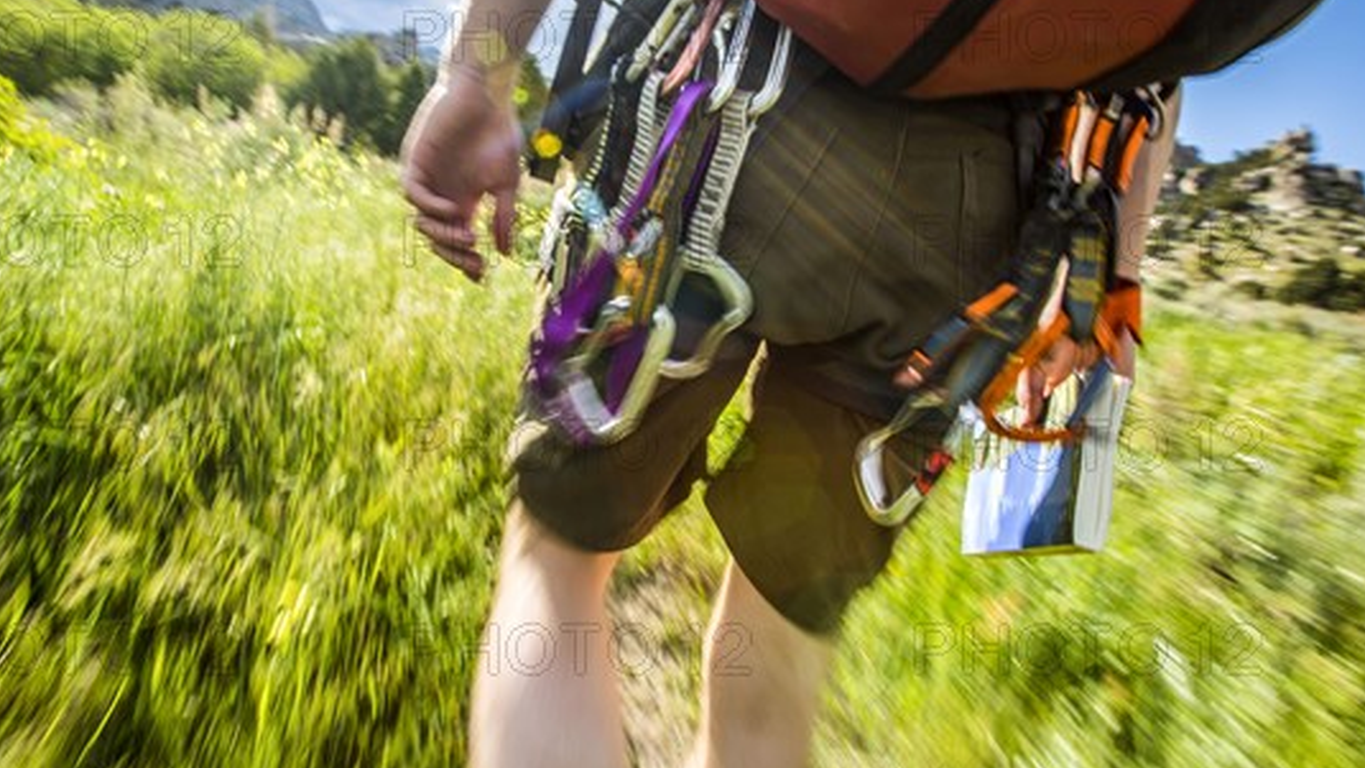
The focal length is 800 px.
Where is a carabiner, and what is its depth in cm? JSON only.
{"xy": [598, 404], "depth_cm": 56.7}
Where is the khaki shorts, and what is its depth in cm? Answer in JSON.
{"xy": [817, 340], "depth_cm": 59.3}
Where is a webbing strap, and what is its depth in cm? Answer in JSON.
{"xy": [590, 6], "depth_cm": 61.2}
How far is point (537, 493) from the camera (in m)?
0.597
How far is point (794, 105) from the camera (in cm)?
54.2
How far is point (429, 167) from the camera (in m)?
0.591
